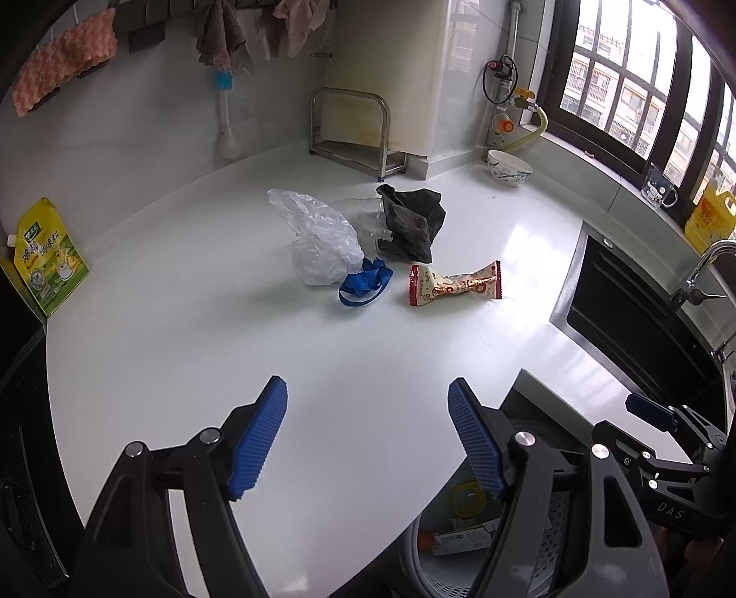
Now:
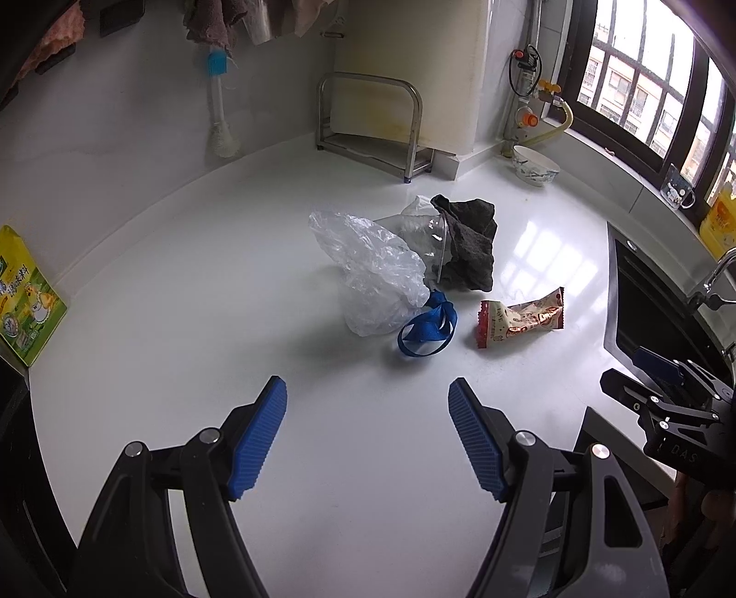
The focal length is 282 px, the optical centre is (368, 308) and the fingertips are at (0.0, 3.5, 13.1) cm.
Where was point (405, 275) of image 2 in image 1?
[335, 235]
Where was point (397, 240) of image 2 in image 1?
[329, 210]
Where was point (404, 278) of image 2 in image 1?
[336, 238]
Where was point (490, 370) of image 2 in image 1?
[418, 324]
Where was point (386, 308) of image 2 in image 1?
[325, 263]
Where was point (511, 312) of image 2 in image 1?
[445, 279]
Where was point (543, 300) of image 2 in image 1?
[479, 272]
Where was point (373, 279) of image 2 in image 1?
[314, 239]
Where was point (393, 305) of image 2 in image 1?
[332, 261]
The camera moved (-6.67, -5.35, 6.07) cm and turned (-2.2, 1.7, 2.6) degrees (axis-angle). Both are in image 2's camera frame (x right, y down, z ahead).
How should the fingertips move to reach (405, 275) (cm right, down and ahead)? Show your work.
In image 1: (335, 235)
Lens distortion: small
Without the rotation = (335, 235) rotated by (2.2, -1.7, -2.6) degrees = (323, 225)
Shift in x = 323 - 405 = -82 px
Pixels from centre = 323 - 368 = -45 px
Depth = (focal length · move right - pixels from centre · move ahead) / shift = (282 · (-6.67) - (-45) · 6.07) / (-82) = (-1880.94 - (-273.15)) / (-82) = -1607.79 / (-82) = 19.6 cm
Right of the camera = (x - centre x) · depth / focal length = (405 - 368) · 19.6 / 282 = 2.6 cm
Down from the camera = (y - centre y) · depth / focal length = (275 - 308) · 19.6 / 282 = -2.3 cm
From the fingertips = (right, down, depth) - fingertips = (2.6, -2.3, 19.6) - (0.0, 3.5, 13.1) = (2.6, -5.8, 6.5) cm
If I closed now, would that point be between the fingertips? no
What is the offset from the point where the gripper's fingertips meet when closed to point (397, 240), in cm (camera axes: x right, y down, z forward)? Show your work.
In image 1: (329, 210)
Lens distortion: small
Without the rotation = (329, 210) rotated by (2.2, -1.7, -2.6) degrees = (315, 199)
Shift in x = 315 - 397 = -82 px
Pixels from centre = 315 - 368 = -53 px
Depth = (focal length · move right - pixels from centre · move ahead) / shift = (282 · (-6.67) - (-53) · 6.07) / (-82) = (-1880.94 - (-321.71)) / (-82) = -1559.23 / (-82) = 19.0 cm
Right of the camera = (x - centre x) · depth / focal length = (397 - 368) · 19.0 / 282 = 2.0 cm
Down from the camera = (y - centre y) · depth / focal length = (240 - 308) · 19.0 / 282 = -4.6 cm
From the fingertips = (right, down, depth) - fingertips = (2.0, -4.6, 19.0) - (0.0, 3.5, 13.1) = (2.0, -8.1, 5.9) cm
If I closed now, would that point be between the fingertips? no
